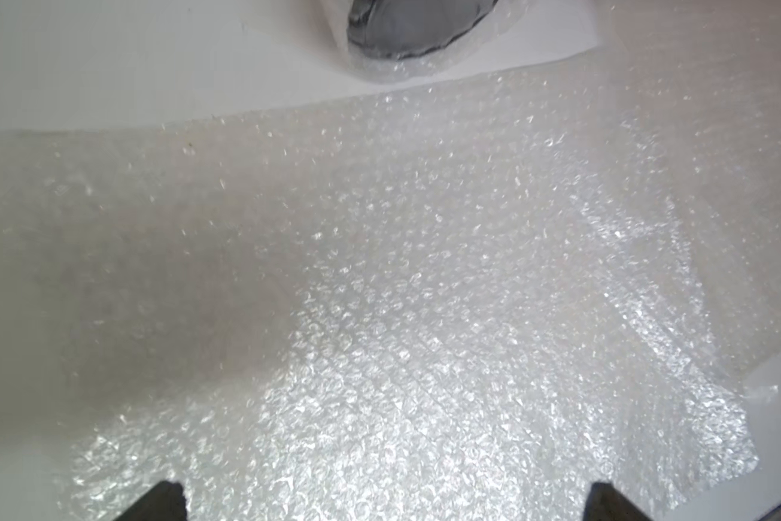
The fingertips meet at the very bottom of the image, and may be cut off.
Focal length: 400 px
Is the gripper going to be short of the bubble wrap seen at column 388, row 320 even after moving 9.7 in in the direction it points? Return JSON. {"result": false}
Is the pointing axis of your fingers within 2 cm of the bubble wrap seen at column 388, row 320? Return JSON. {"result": false}
